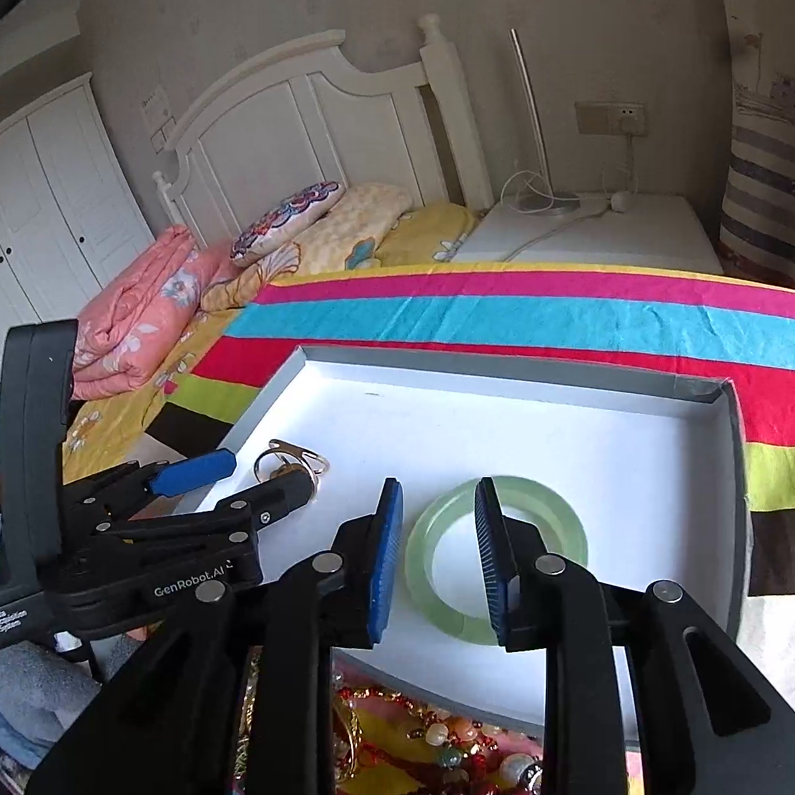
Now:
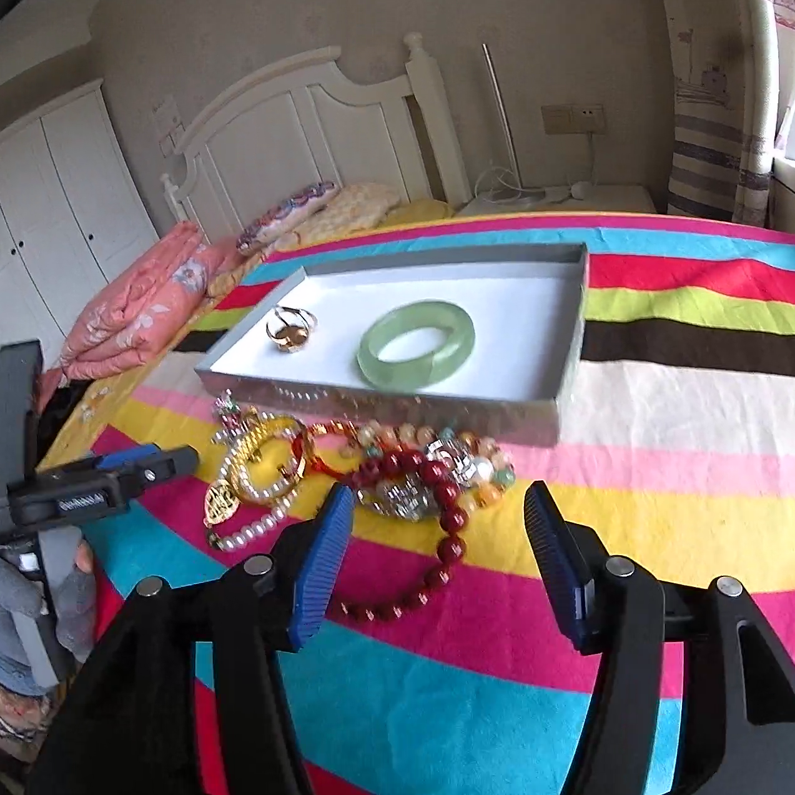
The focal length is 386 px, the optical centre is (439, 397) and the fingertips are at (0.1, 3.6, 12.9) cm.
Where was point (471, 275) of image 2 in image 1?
[554, 394]
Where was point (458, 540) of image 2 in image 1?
out of view
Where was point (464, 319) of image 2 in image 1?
[568, 516]
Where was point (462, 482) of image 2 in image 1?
out of view
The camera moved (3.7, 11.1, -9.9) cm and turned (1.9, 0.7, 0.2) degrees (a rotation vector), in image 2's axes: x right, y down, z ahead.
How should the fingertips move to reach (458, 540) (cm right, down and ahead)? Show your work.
Match in image 1: out of view, so can't triangulate
Estimated depth ≈ 14.3 cm
Right of the camera ≈ 0.7 cm
Down from the camera ≈ 5.6 cm
Offset = (right, down, depth) − fingertips = (0.7, 5.6, 14.3) − (0.1, 3.6, 12.9) = (0.6, 2.0, 1.4) cm
If I closed now, would that point be between the fingertips? no
